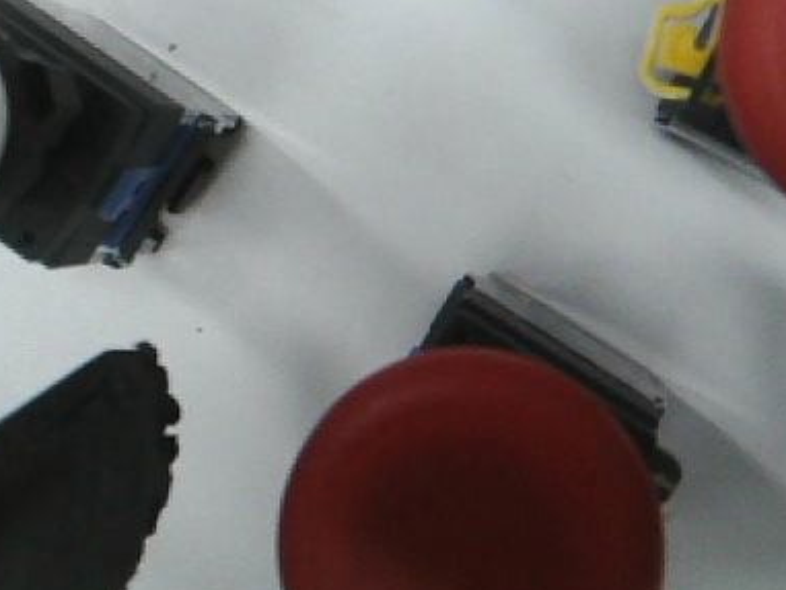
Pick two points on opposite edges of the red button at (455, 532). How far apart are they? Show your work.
Real size ≈ 3.8 cm
Opposite edges: (280, 532), (661, 532)
Size in the image = 661 - 280 = 381 px
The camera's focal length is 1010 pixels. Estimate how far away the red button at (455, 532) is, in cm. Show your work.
Distance = focal length × real size / size in the image = 1010 × 3.8 / 381 = 10.1 cm
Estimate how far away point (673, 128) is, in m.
0.145
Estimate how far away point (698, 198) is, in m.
0.169
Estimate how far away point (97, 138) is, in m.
0.140
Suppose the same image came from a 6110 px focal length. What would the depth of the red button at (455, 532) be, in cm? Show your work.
Distance = focal length × real size / size in the image = 6110 × 3.8 / 381 = 60.9 cm
